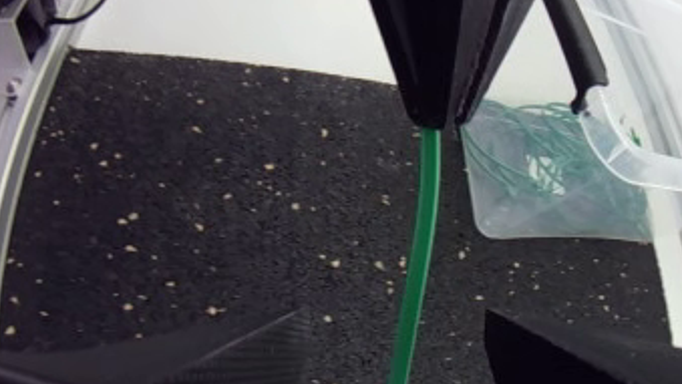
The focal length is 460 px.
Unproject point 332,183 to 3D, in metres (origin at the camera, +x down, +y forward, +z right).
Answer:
(-0.006, 0.342, -0.006)

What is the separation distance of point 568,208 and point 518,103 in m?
0.08

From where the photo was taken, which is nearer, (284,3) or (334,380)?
(334,380)

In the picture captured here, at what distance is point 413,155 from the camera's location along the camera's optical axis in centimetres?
37.1

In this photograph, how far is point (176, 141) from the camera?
0.33 meters

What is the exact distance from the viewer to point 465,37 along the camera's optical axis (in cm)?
8.0

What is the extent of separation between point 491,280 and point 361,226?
0.11 m

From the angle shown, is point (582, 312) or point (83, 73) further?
point (582, 312)

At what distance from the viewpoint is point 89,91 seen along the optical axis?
322 mm

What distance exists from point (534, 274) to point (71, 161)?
376mm

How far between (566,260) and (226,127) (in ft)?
1.01

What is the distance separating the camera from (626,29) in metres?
0.33

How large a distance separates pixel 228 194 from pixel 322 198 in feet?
0.23

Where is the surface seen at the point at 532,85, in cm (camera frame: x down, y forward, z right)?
(-7.5, 28.9, 13.0)

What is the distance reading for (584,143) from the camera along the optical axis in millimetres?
233

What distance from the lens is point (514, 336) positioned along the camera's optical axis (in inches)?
3.61

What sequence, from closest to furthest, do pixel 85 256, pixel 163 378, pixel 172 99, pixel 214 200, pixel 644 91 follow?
1. pixel 163 378
2. pixel 85 256
3. pixel 214 200
4. pixel 172 99
5. pixel 644 91

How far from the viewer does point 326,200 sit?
1.102ft

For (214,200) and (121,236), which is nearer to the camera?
(121,236)

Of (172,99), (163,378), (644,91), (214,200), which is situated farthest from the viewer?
(644,91)

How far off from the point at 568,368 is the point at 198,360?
60 millimetres

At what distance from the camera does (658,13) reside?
1.000 ft

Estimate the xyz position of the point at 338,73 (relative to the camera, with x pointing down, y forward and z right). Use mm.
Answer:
(-106, 401, -3)
